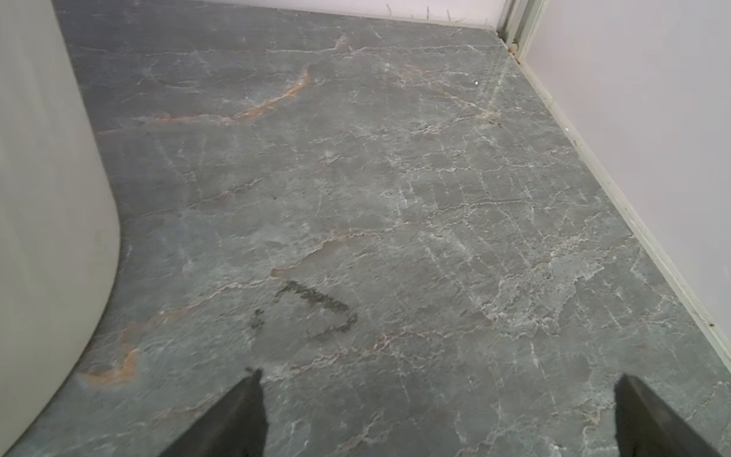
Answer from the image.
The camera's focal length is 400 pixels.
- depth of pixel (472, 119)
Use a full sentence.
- In camera coordinates, pixel (472, 119) has a depth of 0.327 meters.
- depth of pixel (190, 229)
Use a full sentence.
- In camera coordinates, pixel (190, 229) has a depth of 0.237 meters.
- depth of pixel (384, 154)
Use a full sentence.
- In camera coordinates, pixel (384, 154) has a depth of 0.286 meters.
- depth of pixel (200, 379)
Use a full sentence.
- In camera coordinates, pixel (200, 379) has a depth of 0.195 meters.
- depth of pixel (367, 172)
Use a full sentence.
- In camera coordinates, pixel (367, 172) has a depth of 0.275 meters.
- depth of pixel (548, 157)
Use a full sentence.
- In camera coordinates, pixel (548, 157) has a depth of 0.312 meters.
